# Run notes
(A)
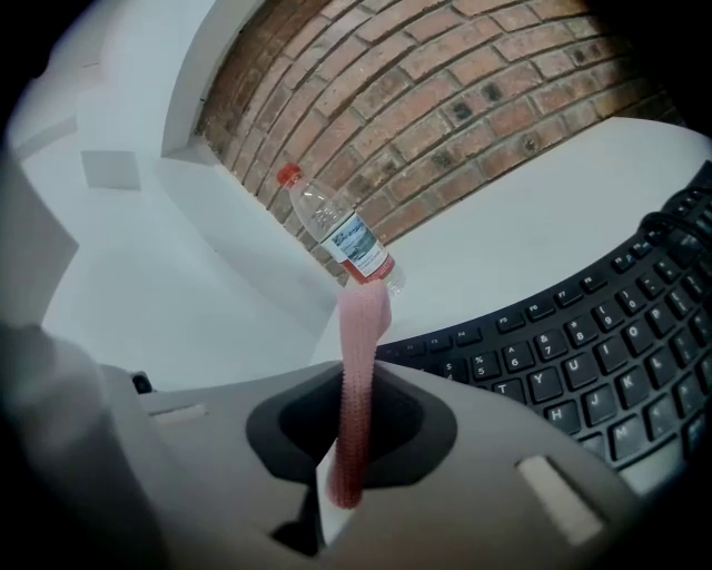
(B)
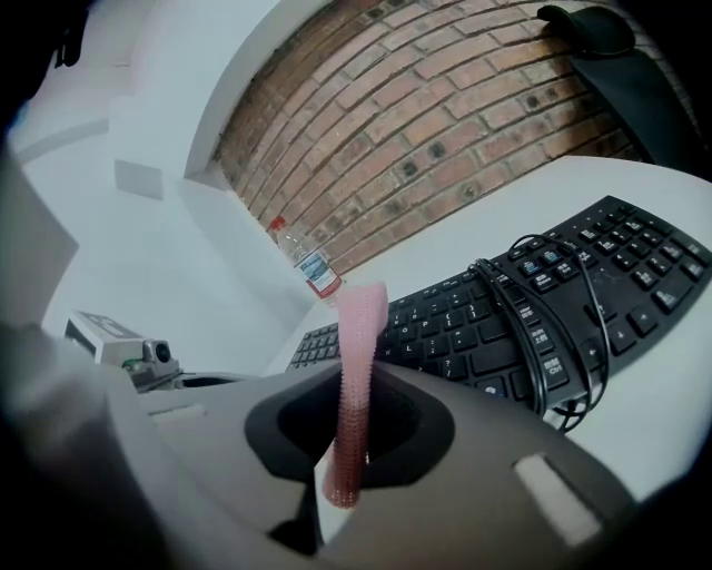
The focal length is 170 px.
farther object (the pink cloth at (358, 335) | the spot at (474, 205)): spot at (474, 205)
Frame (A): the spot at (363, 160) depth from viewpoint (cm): 31
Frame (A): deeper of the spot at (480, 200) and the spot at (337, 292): spot at (337, 292)
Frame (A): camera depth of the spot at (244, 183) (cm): 41
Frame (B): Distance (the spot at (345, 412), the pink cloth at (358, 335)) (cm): 4
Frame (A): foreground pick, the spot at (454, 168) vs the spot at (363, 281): spot at (363, 281)
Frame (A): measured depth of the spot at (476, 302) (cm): 14
